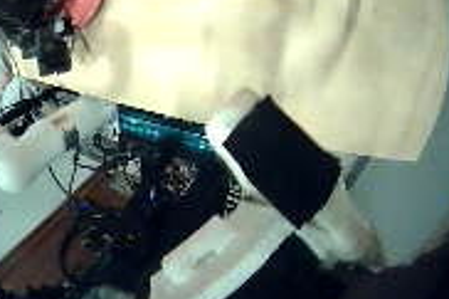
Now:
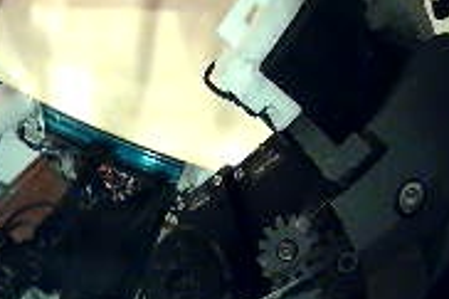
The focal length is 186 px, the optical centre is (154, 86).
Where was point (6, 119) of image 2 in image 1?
[90, 124]
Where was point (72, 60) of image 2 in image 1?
[156, 67]
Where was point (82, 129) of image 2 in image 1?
[155, 127]
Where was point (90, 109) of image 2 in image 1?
[170, 103]
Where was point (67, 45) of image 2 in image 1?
[152, 57]
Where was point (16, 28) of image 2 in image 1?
[103, 49]
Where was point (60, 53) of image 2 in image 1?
[146, 63]
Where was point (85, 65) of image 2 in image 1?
[167, 70]
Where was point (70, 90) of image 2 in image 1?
[153, 90]
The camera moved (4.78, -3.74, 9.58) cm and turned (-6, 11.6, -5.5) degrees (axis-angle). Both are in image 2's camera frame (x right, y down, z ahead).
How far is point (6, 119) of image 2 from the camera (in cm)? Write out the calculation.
In image 1: (90, 124)
Lens distortion: too large to triangulate
Depth ≈ 30.3 cm
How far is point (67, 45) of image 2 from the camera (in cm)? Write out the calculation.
In image 1: (152, 57)
Lens distortion: too large to triangulate
Depth ≈ 22.0 cm
